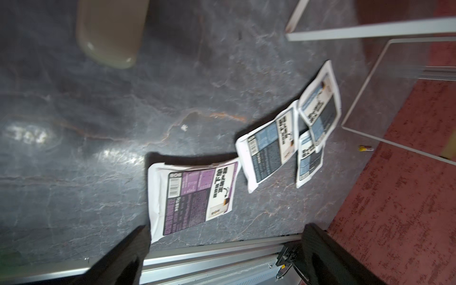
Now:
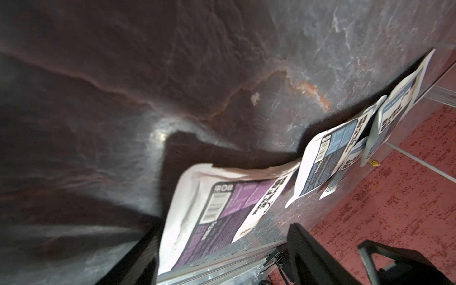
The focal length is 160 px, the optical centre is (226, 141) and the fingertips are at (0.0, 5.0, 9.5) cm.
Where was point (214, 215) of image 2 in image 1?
[175, 192]
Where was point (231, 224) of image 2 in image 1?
[196, 202]
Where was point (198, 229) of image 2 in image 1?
[169, 201]
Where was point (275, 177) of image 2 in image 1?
[212, 167]
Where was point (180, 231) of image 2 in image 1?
[159, 204]
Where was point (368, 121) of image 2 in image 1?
[297, 118]
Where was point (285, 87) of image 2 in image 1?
[200, 118]
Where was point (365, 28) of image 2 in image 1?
[240, 77]
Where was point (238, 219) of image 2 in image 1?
[201, 199]
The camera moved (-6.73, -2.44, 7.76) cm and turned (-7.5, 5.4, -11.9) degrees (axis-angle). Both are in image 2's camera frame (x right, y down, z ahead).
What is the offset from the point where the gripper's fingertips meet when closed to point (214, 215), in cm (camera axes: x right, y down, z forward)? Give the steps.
Same point in image 1: (175, 192)
Lens distortion: small
Corrected for the turn = (175, 192) rotated by (7.5, -5.4, 11.9) degrees = (152, 158)
Disparity in x = 152 − 214 = -62 px
Pixels from centre = 152 − 226 = -74 px
Depth = (focal length × move right − pixels from centre × move ahead) ÷ disparity = (160 × (-6.73) − (-74) × 7.76) ÷ (-62) = (-1076.8 − (-574.24)) ÷ (-62) = -502.56 ÷ (-62) = 8.1 cm
Right of the camera ≈ -0.6 cm
Down from the camera ≈ 3.5 cm
From the fingertips = (right, down, depth) − fingertips = (-0.6, 3.5, 8.1) − (0.0, 5.0, 9.5) = (-0.6, -1.5, -1.4) cm
Would the fingertips close on that exact spot? no
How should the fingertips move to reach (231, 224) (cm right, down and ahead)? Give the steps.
Same point in image 1: (196, 202)
Lens distortion: small
Corrected for the turn = (196, 202) rotated by (7.5, -5.4, 11.9) degrees = (172, 172)
Disparity in x = 172 − 231 = -59 px
Pixels from centre = 172 − 226 = -54 px
Depth = (focal length × move right − pixels from centre × move ahead) ÷ disparity = (160 × (-6.73) − (-54) × 7.76) ÷ (-59) = (-1076.8 − (-419.04)) ÷ (-59) = -657.76 ÷ (-59) = 11.1 cm
Right of the camera ≈ 0.4 cm
Down from the camera ≈ 5.4 cm
From the fingertips = (right, down, depth) − fingertips = (0.4, 5.4, 11.1) − (0.0, 5.0, 9.5) = (0.4, 0.4, 1.6) cm
Would the fingertips close on that exact spot? maybe
